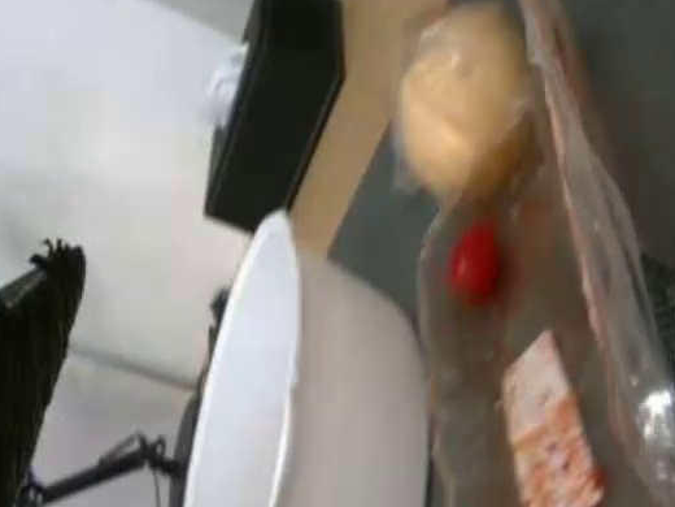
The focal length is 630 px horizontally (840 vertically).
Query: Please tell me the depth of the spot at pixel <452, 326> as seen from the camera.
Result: ~12.6 in
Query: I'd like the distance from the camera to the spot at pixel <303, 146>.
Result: ~27.8 in
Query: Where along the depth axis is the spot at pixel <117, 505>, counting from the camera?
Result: ~41.6 in
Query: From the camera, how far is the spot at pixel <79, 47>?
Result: ~29.7 in
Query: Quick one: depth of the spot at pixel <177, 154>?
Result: ~33.5 in
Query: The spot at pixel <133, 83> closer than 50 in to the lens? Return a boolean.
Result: true
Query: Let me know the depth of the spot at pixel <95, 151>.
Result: ~33.1 in
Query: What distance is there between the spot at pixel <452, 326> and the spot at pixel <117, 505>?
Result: ~35.7 in
